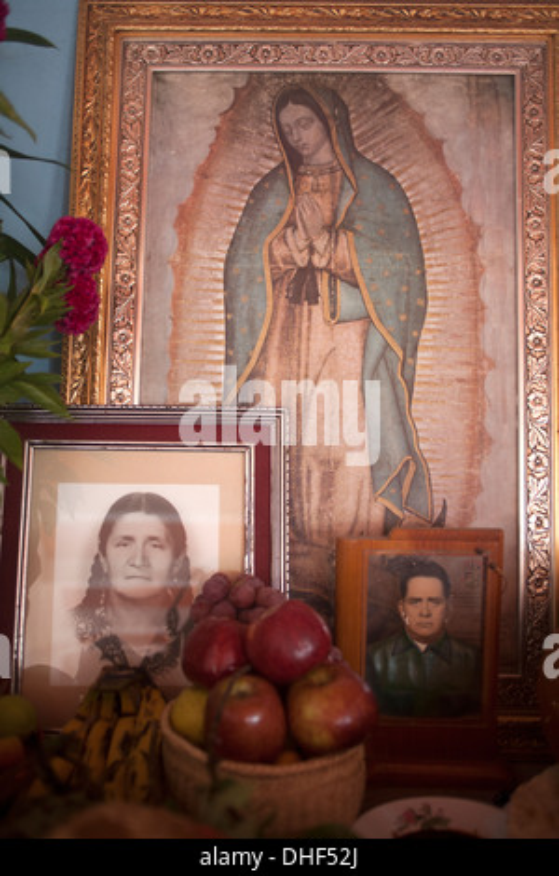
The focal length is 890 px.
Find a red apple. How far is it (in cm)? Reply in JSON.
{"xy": [330, 709], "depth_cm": 72.3}
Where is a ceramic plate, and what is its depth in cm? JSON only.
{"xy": [433, 819], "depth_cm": 77.6}
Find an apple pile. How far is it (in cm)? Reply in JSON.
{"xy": [271, 688], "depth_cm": 73.9}
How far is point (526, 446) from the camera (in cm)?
109.2
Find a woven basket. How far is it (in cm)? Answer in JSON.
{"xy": [272, 785], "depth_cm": 69.7}
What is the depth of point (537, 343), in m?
1.102
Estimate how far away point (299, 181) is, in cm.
112.3
